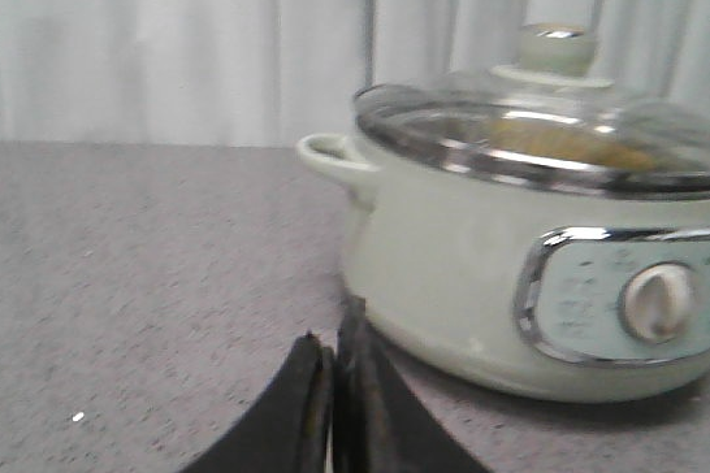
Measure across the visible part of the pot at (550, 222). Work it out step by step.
Physical size ~ 20.5 cm
Edges: (494, 69), (620, 399)
Apparent size = sqrt((620 - 494)**2 + (399 - 69)**2) = 353 px
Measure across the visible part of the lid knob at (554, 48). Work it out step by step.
Physical size ~ 4.3 cm
Edges: (519, 43), (594, 54)
Apparent size = sqrt((594 - 519)**2 + (54 - 43)**2) = 76 px
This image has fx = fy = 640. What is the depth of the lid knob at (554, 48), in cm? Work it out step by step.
Depth = focal length * physical size / apparent size = 640 * 4.3 / 76 = 36.2 cm
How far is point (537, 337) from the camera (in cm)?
31.6
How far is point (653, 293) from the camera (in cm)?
30.2
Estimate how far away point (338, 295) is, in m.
0.46
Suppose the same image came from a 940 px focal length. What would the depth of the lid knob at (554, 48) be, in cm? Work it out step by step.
Depth = focal length * physical size / apparent size = 940 * 4.3 / 76 = 53.2 cm
